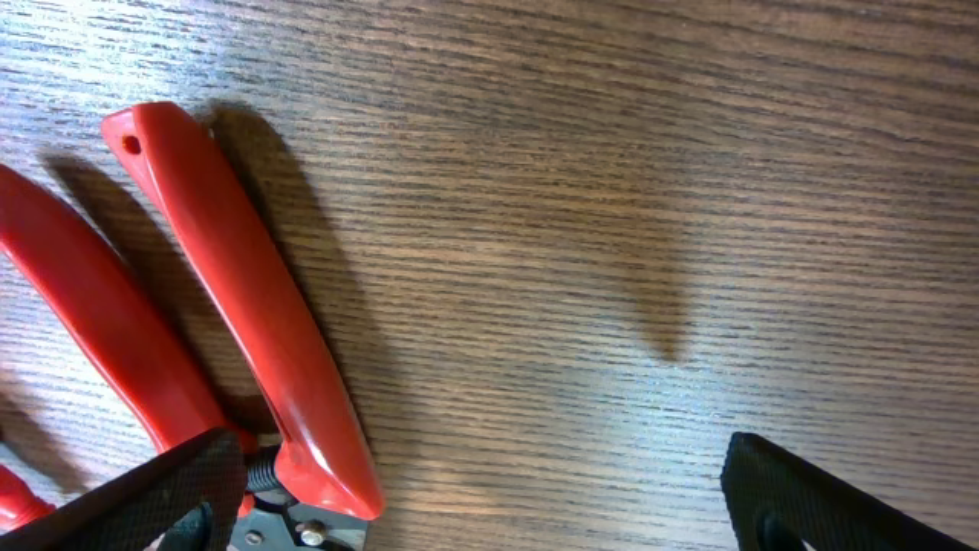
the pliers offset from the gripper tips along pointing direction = 8 millimeters.
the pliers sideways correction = Left by 36 millimeters.
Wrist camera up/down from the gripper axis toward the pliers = Down.
